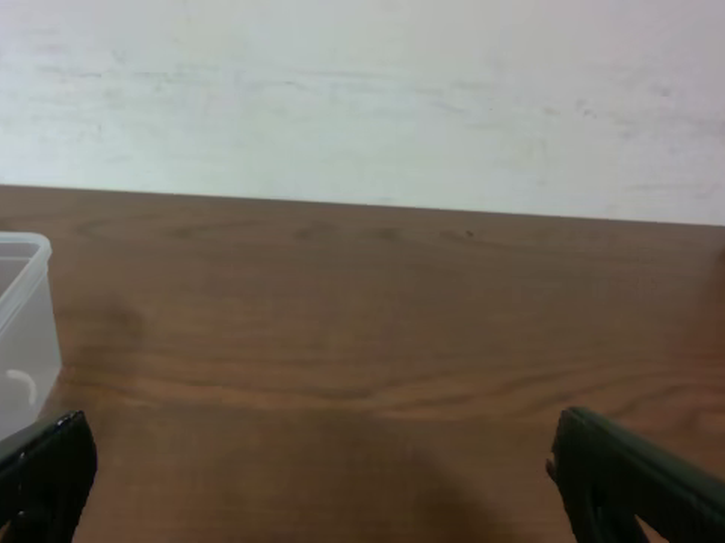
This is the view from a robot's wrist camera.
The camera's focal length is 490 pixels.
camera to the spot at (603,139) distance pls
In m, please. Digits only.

0.608

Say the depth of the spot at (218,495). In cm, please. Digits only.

26.1

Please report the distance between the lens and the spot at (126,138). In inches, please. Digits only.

21.9

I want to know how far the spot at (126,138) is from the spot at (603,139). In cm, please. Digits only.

56.7

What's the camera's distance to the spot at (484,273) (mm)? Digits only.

506

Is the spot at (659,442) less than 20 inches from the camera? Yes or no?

yes

